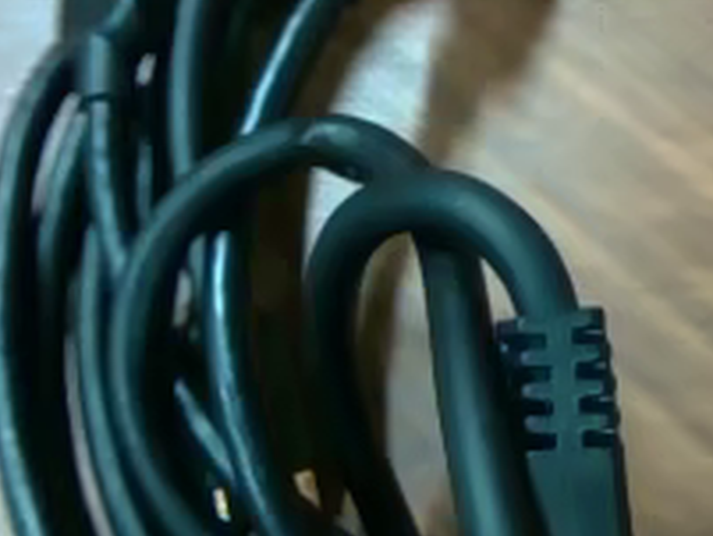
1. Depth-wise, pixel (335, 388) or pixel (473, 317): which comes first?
Pixel (473, 317)
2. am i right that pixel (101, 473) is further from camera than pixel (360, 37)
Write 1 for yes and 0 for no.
0
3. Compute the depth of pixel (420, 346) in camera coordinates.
Roughly 15.3 centimetres
